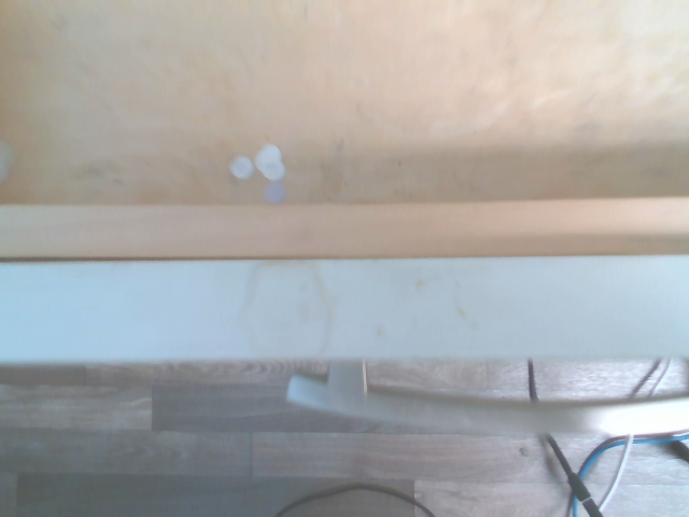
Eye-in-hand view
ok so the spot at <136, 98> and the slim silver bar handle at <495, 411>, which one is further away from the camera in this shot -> The spot at <136, 98> sits farther back.
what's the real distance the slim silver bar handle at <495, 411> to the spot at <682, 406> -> It comes to 0.049 meters.
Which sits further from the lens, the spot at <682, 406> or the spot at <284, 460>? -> The spot at <284, 460> is farther.
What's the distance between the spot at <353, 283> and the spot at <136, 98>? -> Straight line: 0.144 meters.
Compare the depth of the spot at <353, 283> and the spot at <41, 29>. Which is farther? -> That's the spot at <41, 29>.
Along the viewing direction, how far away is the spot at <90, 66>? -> The spot at <90, 66> sits about 0.235 meters away.
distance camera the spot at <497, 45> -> About 0.226 meters.
